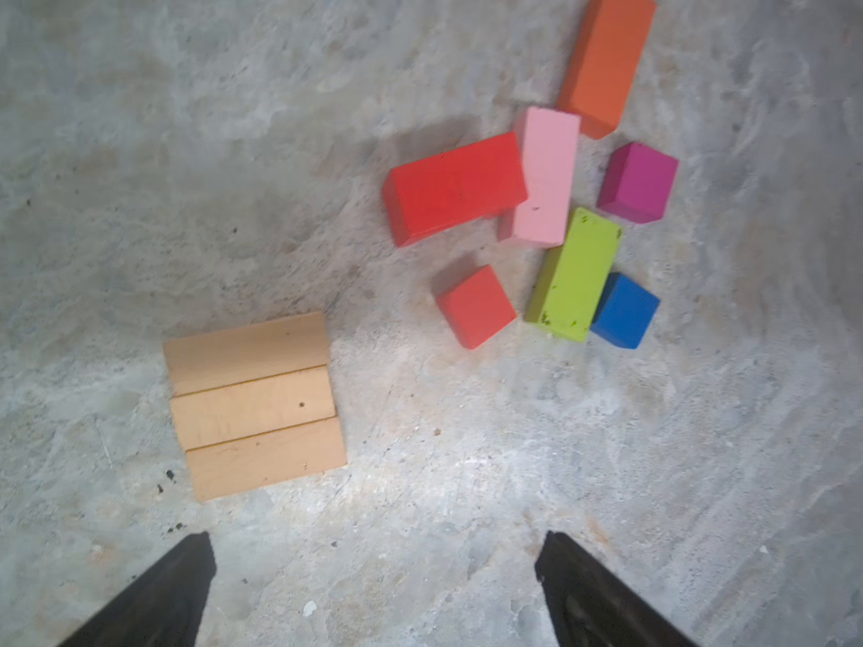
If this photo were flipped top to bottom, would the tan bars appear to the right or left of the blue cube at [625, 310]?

Left

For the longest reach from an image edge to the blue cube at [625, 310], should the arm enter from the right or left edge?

Left

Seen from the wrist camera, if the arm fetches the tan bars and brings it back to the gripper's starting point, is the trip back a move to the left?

No

